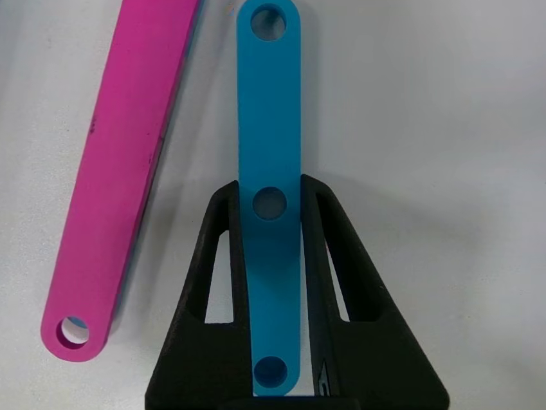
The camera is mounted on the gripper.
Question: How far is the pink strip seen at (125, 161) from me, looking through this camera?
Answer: About 113 mm from the camera.

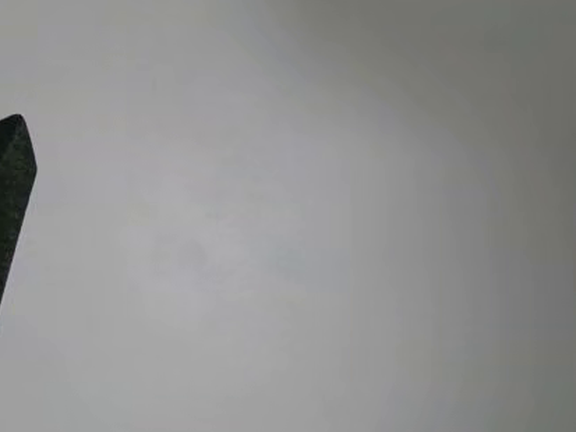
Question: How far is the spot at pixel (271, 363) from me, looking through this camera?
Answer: About 285 mm from the camera.

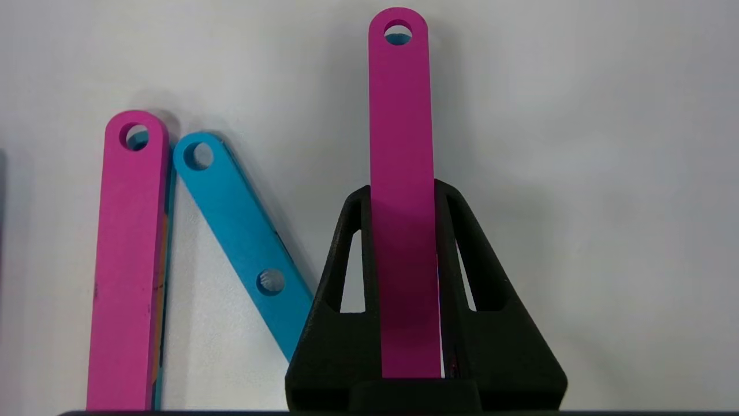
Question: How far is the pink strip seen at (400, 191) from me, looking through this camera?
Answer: About 118 mm from the camera.

